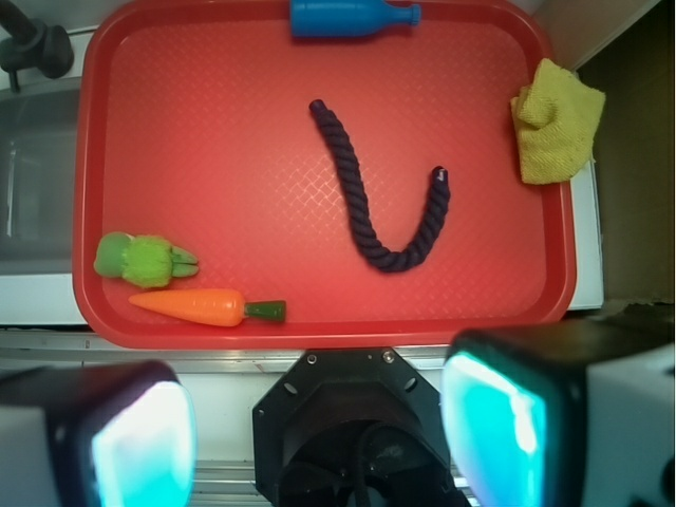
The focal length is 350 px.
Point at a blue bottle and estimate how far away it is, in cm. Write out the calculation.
Location: (315, 18)
Edges: (290, 18), (419, 18)
Size in pixels = 419 - 290 = 129 px
Physical size ≈ 10.8 cm
Depth = focal length × physical size / size in pixels = 350 × 10.8 / 129 = 29.3 cm
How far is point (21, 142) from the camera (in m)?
0.286
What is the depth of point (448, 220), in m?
0.292
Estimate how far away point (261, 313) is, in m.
0.269
